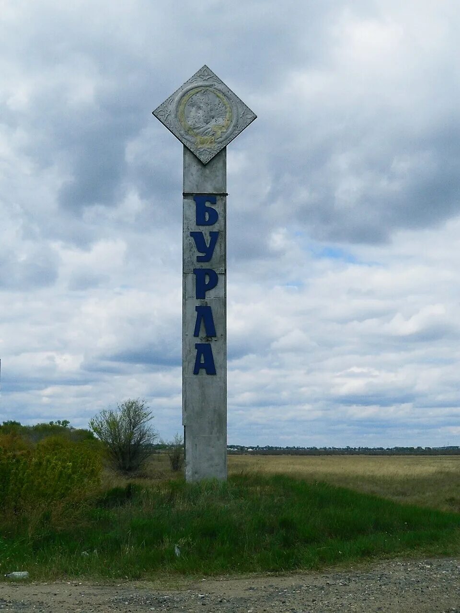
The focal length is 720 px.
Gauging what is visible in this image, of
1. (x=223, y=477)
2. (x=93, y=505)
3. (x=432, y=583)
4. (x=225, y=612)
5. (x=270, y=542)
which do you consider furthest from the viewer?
(x=223, y=477)

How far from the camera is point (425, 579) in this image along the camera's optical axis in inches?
428

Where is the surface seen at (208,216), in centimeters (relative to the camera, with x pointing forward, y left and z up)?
(2192, 65, 272)

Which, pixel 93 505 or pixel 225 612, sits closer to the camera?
pixel 225 612

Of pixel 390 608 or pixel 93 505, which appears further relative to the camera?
pixel 93 505

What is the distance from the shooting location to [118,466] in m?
36.8

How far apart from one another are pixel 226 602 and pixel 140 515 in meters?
6.14

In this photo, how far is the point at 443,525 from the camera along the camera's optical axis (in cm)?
1639

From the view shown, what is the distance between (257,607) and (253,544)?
4058 millimetres

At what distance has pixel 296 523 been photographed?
14.6 m

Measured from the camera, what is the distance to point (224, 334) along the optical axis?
845 inches

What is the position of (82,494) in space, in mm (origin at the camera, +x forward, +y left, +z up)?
(15844, 3236, -4128)

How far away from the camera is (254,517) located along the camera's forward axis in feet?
48.7

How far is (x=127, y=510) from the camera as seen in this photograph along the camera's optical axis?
15930mm

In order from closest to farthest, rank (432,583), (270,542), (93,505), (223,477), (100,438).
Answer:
(432,583)
(270,542)
(93,505)
(223,477)
(100,438)

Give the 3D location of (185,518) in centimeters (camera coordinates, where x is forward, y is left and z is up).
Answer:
(1485, 92, -435)

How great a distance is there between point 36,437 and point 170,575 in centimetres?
5515

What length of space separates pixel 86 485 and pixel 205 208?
30.5ft

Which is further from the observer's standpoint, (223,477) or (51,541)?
(223,477)

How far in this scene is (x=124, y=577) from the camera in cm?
1120

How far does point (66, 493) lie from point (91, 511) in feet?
2.34

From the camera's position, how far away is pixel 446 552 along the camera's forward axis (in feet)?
43.8

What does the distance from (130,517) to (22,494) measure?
7.46ft
